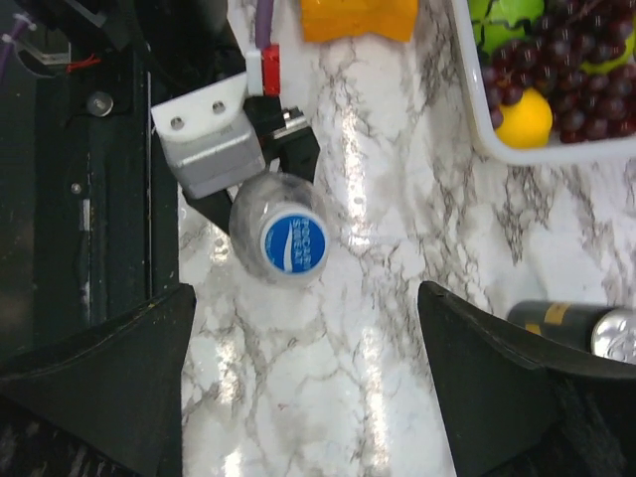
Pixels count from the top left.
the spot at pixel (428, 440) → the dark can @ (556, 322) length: 18.8 cm.
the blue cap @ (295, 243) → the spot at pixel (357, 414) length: 32.2 cm.
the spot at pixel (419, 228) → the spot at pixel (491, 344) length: 36.2 cm.
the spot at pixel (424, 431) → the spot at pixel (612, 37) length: 42.5 cm.
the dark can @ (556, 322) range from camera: 33.1 cm.
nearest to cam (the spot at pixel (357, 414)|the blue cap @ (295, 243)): The blue cap @ (295, 243).
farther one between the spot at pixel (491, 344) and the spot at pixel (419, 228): The spot at pixel (419, 228).
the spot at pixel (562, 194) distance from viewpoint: 44.3 cm.
